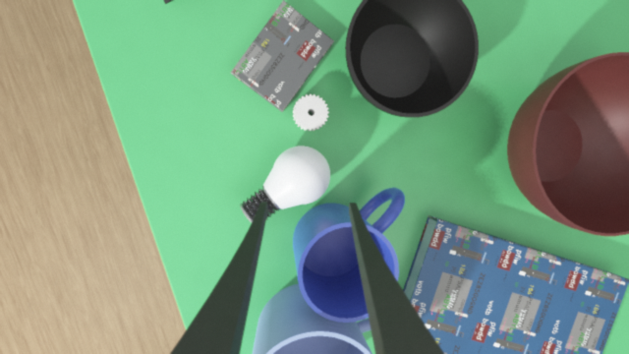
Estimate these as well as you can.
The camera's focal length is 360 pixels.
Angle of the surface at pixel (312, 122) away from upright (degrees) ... 89 deg
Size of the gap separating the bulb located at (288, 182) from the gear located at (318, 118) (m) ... 0.015 m
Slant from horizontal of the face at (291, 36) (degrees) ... 0 deg
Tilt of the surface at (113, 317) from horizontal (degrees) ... 0 deg
